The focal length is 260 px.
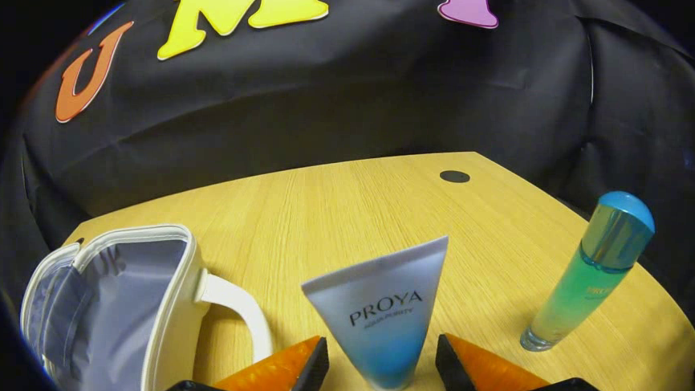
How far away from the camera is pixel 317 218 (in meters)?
0.317

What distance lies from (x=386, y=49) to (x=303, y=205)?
14.34 inches

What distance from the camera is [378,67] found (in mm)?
429

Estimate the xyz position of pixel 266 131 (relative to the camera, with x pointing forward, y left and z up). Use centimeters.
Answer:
(46.0, 15.6, 14.3)

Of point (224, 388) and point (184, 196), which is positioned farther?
point (184, 196)

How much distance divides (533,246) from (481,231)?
0.064 meters

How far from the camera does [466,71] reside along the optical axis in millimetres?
438

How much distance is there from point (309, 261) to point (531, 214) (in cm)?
28.9

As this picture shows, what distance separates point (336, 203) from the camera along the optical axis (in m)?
0.351

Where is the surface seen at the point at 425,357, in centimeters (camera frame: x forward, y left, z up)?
(13.5, -5.0, -12.5)

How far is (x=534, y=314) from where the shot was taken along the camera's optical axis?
0.142 metres

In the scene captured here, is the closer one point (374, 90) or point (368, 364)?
point (368, 364)

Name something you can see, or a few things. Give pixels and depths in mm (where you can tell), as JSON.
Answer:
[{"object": "open suitcase", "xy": [115, 303]}, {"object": "bottle", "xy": [585, 275], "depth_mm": 78}, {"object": "table", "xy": [356, 207], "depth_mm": 334}, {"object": "tube", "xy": [380, 315], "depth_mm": 80}]

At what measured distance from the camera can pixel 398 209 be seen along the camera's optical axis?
318 millimetres

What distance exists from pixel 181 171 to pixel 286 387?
0.528 metres

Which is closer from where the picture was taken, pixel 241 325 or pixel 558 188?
pixel 241 325

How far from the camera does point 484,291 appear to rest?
175 millimetres

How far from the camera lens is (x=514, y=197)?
320 mm
